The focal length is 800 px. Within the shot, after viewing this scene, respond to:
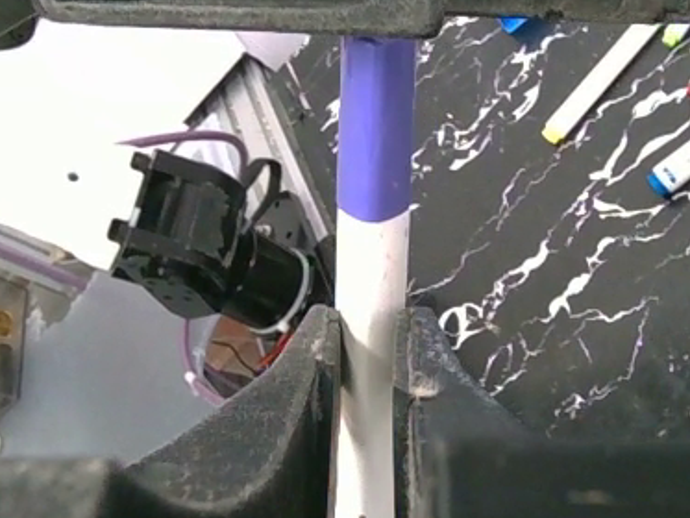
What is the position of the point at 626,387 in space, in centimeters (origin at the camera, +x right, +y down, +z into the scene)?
(13.6, 6.2, 37.8)

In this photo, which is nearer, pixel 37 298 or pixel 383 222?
pixel 383 222

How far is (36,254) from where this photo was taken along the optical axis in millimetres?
800

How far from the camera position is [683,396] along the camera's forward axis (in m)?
0.36

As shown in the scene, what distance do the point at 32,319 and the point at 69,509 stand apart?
0.93 m

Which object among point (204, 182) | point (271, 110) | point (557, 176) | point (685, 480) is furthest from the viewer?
point (271, 110)

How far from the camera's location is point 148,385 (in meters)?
0.68

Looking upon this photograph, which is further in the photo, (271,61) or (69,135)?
(271,61)

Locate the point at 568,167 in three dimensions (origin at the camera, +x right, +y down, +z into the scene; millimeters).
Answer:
(131, -54, 457)

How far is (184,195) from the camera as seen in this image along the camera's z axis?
0.49 meters

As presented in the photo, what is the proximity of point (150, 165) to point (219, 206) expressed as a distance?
47mm

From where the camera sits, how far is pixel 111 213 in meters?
0.48

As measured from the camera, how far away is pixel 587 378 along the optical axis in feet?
1.30

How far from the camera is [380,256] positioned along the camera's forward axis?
13.4cm

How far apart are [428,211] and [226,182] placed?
0.13 meters

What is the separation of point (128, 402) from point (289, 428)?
0.64 m

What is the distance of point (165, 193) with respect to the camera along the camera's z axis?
491 mm

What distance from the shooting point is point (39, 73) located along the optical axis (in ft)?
2.42

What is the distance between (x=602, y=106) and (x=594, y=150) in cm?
3.0

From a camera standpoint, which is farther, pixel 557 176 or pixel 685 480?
pixel 557 176

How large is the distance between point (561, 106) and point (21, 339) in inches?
25.84

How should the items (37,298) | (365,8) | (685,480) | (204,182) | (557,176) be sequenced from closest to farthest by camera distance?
(685,480) → (365,8) → (557,176) → (204,182) → (37,298)

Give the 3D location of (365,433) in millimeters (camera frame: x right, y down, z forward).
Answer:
(4, 30, 141)
